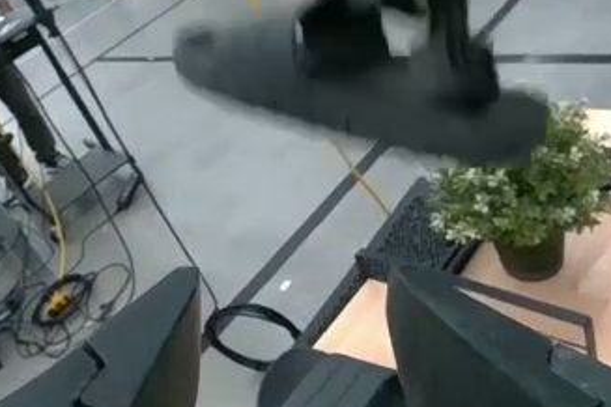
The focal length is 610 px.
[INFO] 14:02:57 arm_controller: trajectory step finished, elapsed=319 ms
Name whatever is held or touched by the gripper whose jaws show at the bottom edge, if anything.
Nothing, the jaws look empty.
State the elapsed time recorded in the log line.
The elapsed time was 319 ms.
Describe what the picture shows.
A blurry dark sandal-like object is seen above a pair of dark gripper jaws, with a potted plant on a light wooden surface to the right and cables and a cart on a grey floor to the left.
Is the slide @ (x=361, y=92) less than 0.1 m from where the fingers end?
No
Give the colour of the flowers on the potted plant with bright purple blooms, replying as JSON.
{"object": "potted plant", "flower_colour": "white", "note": "The blooms are white, not bright purple."}
